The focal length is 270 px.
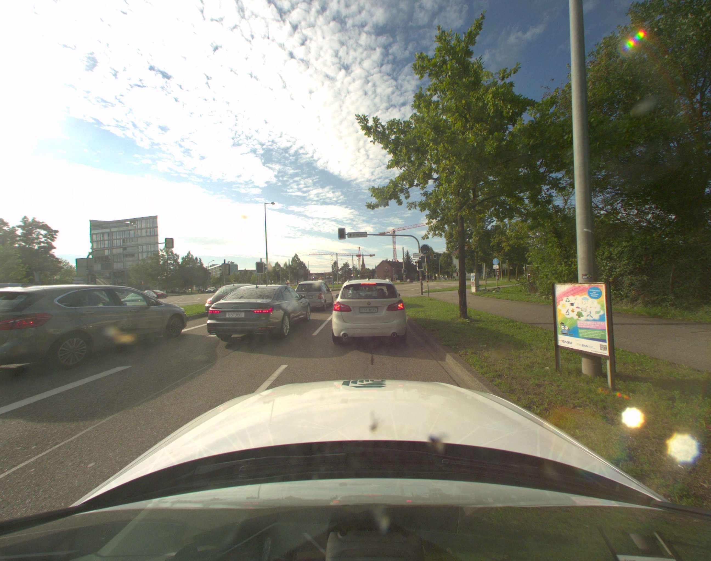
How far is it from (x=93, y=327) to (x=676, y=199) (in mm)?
13816

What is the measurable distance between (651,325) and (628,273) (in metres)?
3.03

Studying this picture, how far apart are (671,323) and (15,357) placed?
507 inches

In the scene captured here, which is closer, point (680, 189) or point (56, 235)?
point (680, 189)

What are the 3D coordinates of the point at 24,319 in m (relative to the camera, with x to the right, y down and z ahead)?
(-5.57, 0.67, 4.41)

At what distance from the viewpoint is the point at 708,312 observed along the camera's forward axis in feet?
20.3

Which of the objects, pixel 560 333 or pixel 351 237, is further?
pixel 351 237

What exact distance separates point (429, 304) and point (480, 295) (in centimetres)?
623

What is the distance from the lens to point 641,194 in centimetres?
727

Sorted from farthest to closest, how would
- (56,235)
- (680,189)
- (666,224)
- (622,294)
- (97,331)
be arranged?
1. (56,235)
2. (622,294)
3. (666,224)
4. (680,189)
5. (97,331)

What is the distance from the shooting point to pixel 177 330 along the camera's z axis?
25.4 feet

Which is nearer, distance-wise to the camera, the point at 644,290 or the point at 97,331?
the point at 97,331

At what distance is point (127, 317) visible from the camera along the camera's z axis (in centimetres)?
613

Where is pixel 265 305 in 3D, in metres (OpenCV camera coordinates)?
(-2.35, 0.63, 6.58)

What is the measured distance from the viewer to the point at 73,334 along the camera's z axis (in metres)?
5.03

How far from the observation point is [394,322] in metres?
5.89

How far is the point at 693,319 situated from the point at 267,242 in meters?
27.5

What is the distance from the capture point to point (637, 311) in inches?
294

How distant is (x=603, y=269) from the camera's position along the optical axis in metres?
9.08

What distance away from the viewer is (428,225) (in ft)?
34.0

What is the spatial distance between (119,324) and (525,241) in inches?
534

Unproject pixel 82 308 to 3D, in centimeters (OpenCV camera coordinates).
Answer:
(-545, 56, 521)

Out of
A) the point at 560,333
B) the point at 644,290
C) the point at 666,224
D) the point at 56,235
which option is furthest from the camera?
the point at 56,235
